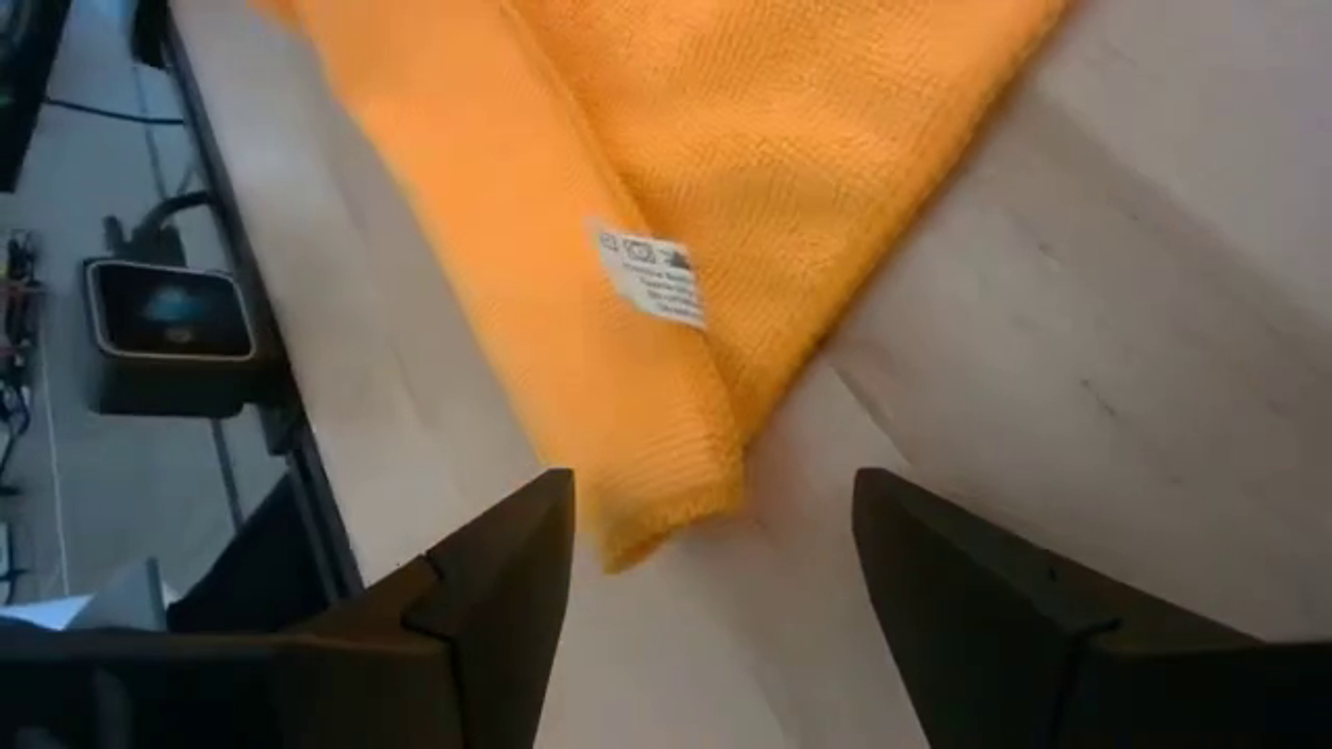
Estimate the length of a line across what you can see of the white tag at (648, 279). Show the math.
Actual size ≈ 1.3 cm
Edge pixels: (641, 309), (658, 241)
Size in pixels = sqrt((658 - 641)^2 + (309 - 241)^2) = 70 px
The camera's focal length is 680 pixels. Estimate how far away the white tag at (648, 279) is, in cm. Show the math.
Depth = focal length * actual size / size in pixels = 680 * 1.3 / 70 = 12.6 cm
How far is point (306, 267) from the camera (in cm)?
22.9
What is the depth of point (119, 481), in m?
2.353
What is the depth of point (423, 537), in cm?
17.7
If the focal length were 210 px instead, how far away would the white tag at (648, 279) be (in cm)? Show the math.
Depth = focal length * actual size / size in pixels = 210 * 1.3 / 70 = 3.9 cm
